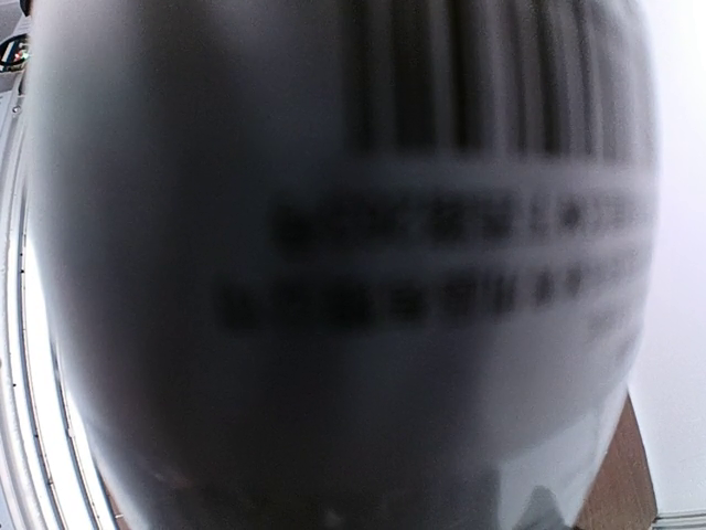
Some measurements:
> From the viewpoint of this shot, is point (631, 476) under 230 millimetres away? (yes/no)
No.
> How far into the scene is point (632, 451), counting from the camera?
About 450 millimetres.
> camera to point (666, 241) distance pls
About 455 millimetres.
> How far back from the lens is point (630, 426)?
About 467 millimetres.
> Is point (648, 476) more distant from the camera than 300 millimetres? (yes/no)
Yes.
> If you stretched a string from point (631, 476) straight to point (648, 476), how long would it be?
About 74 millimetres.
